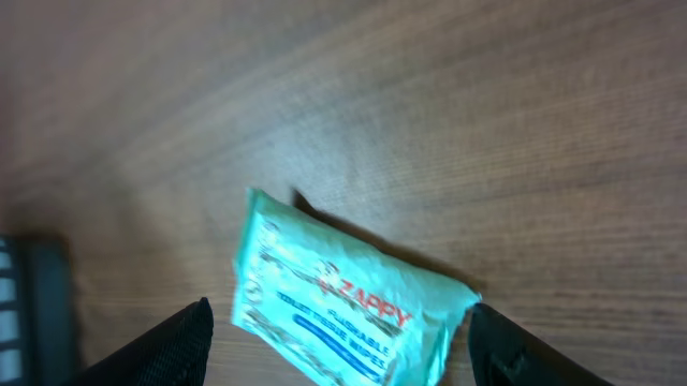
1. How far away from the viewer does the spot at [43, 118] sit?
about 39 centimeters
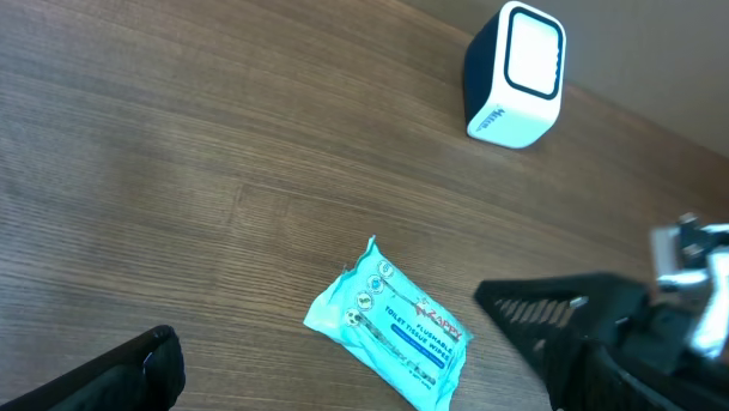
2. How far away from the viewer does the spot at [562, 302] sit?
about 20 centimeters
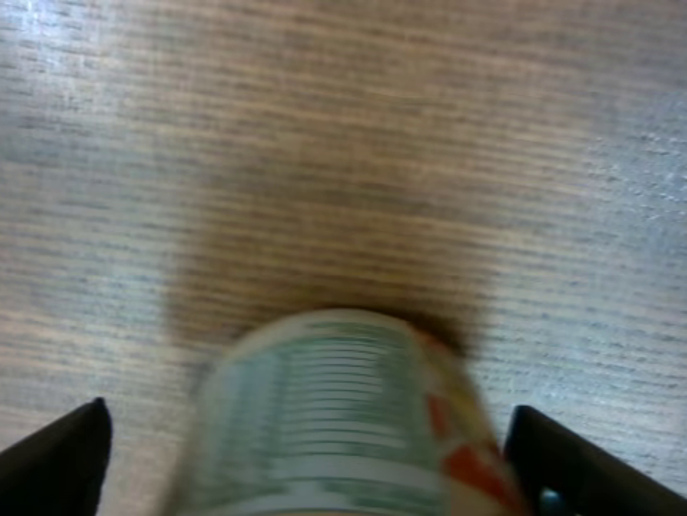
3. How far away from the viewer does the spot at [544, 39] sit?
about 8 centimeters
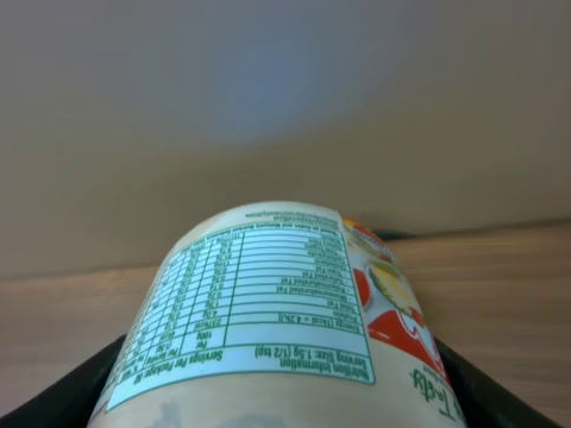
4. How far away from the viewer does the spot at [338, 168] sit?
about 26 centimeters
